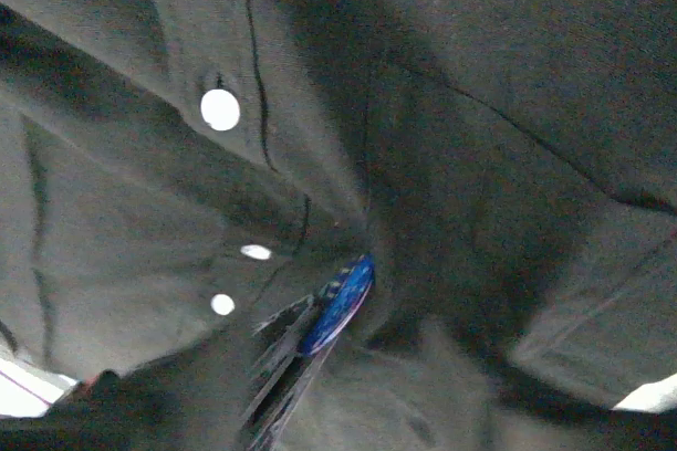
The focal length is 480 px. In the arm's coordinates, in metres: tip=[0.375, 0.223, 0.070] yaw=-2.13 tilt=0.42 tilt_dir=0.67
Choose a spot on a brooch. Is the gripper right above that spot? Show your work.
Brooch: at (337, 301)
Spot straight below the gripper: (382, 253)
Gap right in the picture ≈ -0.009 m
Gap up in the picture ≈ -0.010 m
Picture right, in the arm's axes = (cos(yaw), sin(yaw)) = (cos(-2.13), sin(-2.13)) = (-0.531, -0.848)
Picture up, in the arm's axes = (-sin(yaw), cos(yaw)) = (0.848, -0.531)
Move = gap right * picture right + gap up * picture up = -0.009 * (-0.531, -0.848) + (-0.010) * (0.848, -0.531) = (-0.004, 0.013) m
New position = tip + move = (0.375, 0.223) + (-0.004, 0.013) = (0.371, 0.236) m
Length of the move = sqrt((-0.004)^2 + 0.013^2) = 0.014 m
Lined up (within 0.02 m)? 0.014 < 0.02, so yes
